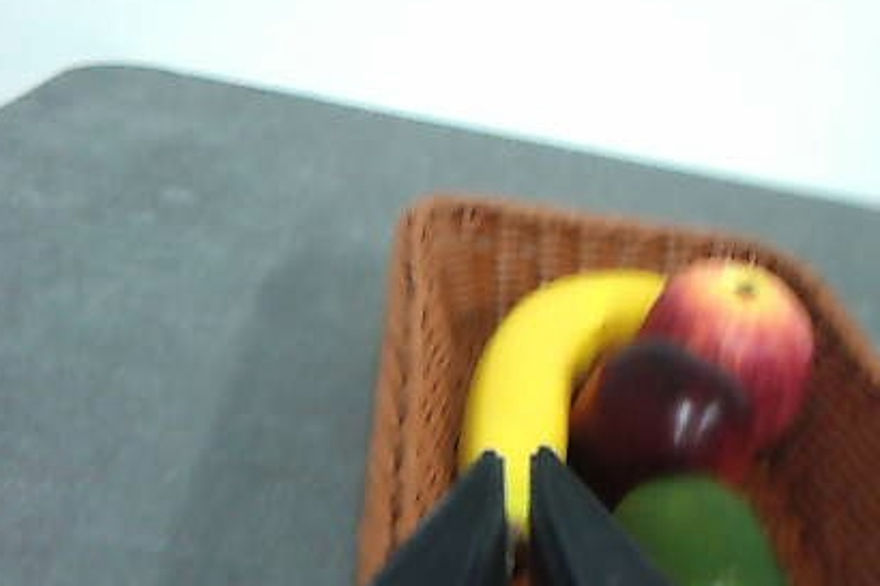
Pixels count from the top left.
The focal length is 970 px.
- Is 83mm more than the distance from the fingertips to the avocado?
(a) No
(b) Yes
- (a) No
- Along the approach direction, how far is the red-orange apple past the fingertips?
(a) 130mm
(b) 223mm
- (b) 223mm
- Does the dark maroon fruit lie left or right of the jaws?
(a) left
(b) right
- (b) right
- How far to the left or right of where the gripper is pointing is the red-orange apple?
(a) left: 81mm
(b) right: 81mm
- (b) right: 81mm
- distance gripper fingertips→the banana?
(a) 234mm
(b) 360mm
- (a) 234mm
